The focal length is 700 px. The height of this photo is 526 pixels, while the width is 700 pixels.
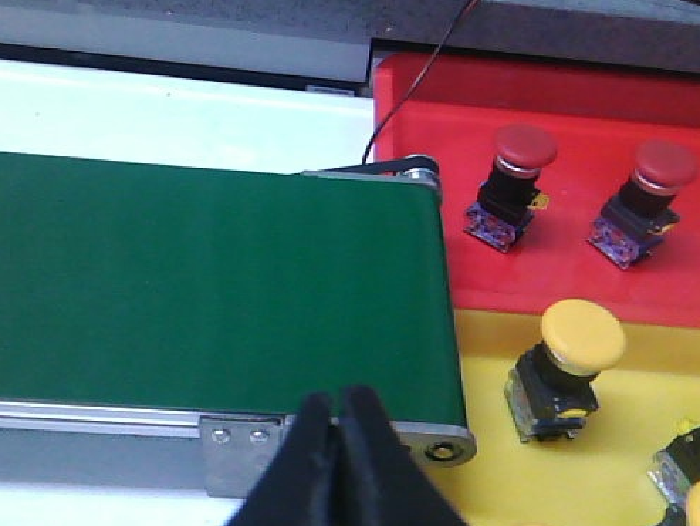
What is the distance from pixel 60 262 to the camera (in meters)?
0.325

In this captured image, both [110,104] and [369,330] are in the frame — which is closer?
[369,330]

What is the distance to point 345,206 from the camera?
370mm

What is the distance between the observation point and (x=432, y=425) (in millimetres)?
286

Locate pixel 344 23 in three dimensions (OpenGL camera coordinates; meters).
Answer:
(-0.004, 0.173, -0.505)

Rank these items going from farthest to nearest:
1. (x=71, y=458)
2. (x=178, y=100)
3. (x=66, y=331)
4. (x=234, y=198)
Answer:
1. (x=178, y=100)
2. (x=234, y=198)
3. (x=71, y=458)
4. (x=66, y=331)

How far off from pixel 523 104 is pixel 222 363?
1.196 ft

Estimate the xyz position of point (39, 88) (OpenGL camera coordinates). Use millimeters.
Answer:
(-236, 132, -527)

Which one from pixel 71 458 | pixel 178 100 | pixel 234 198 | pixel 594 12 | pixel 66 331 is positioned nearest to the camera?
pixel 66 331

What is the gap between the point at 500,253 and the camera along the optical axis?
0.451 meters

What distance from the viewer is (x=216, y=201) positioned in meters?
0.363

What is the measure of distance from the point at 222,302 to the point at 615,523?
0.214 m

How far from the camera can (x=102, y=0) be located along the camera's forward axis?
0.498 m

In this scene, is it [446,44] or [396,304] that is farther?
[446,44]

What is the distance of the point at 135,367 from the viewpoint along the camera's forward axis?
29.2 cm

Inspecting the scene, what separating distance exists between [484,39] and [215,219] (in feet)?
0.877

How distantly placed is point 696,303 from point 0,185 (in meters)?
0.405

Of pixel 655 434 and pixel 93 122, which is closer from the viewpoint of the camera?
pixel 655 434

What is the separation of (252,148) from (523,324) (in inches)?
9.26

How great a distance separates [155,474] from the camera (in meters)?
0.327

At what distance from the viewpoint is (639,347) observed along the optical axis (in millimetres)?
393

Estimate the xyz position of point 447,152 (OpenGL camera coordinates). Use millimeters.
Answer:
(73, 82, -519)

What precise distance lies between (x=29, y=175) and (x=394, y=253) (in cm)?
19.3
